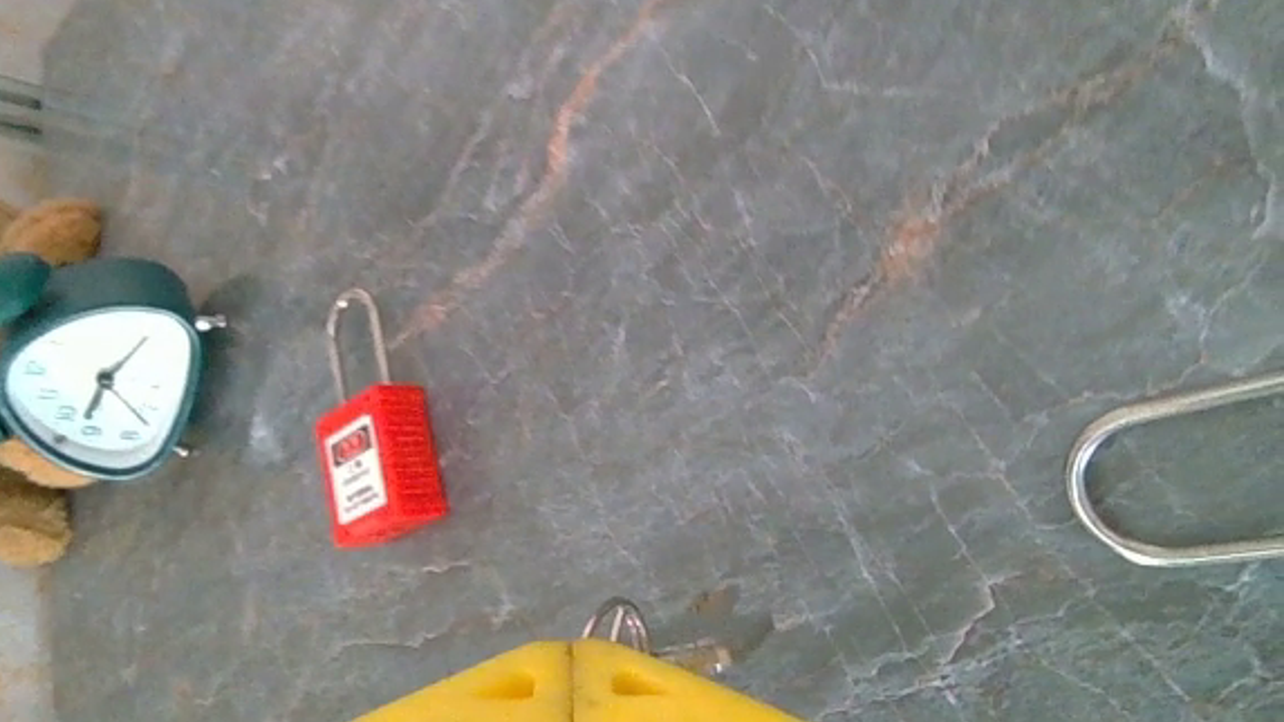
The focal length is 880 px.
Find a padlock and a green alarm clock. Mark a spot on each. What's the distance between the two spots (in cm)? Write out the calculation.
Padlock: pixel (375, 440), depth ~ 28.1 cm
Green alarm clock: pixel (90, 380), depth ~ 36.9 cm
Difference in the image plane ~ 14.3 cm
Depth difference = 36.9 - 28.1 = 8.8 cm
Straight-line distance = sqrt(difference in the image plane**2 + depth difference**2) = sqrt(14.3**2 + 8.8**2) = 16.8 cm
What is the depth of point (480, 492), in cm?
27.6
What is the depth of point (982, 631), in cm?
17.5
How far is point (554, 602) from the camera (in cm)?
25.2
